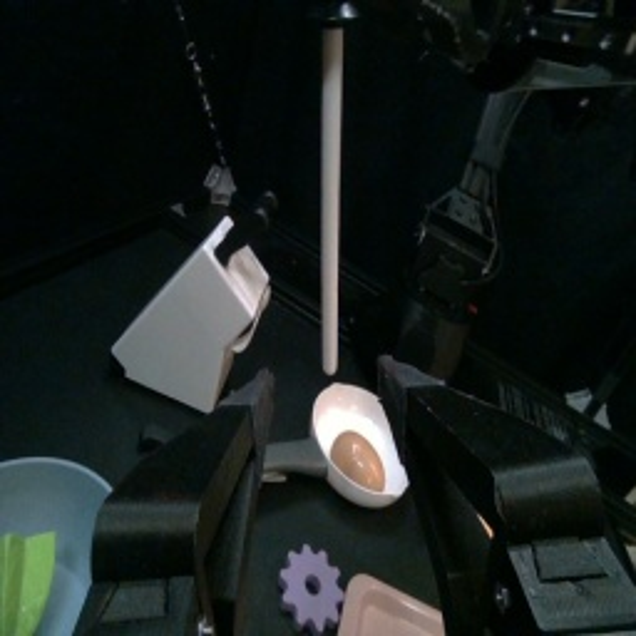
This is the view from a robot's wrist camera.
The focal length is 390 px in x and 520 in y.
- What's the minimum gripper opening that fits around the egg, in inches? Format: JSON
- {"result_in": 1.5}
- how far away is the white knife block seen at (192,311) from the egg seen at (354,448)
(in inches) Format: JSON
- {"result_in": 7.7}
- which one closer to camera, the white knife block or the purple gear? Format: JSON
- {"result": "purple gear"}
